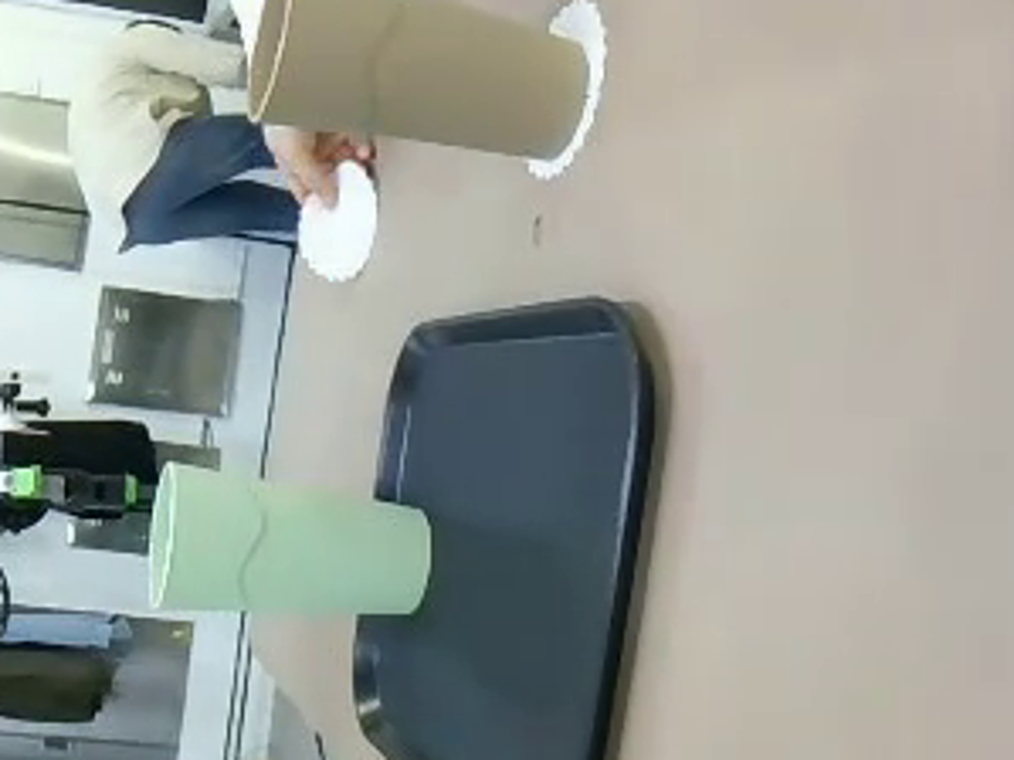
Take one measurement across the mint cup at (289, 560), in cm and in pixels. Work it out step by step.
Physical size ≈ 7.2 cm
Edges: (287, 613), (292, 488)
Size in the image = √((292 - 287)² + (613 - 488)²) = 125 px
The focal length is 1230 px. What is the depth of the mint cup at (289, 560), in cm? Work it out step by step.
Distance = focal length · physical size / size in the image = 1230 · 7.2 / 125 = 70.8 cm
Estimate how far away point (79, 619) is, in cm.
421.9
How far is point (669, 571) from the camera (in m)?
0.47
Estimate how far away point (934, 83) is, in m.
0.34
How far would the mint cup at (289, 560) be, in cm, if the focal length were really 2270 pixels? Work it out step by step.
Distance = focal length · physical size / size in the image = 2270 · 7.2 / 125 = 130.8 cm
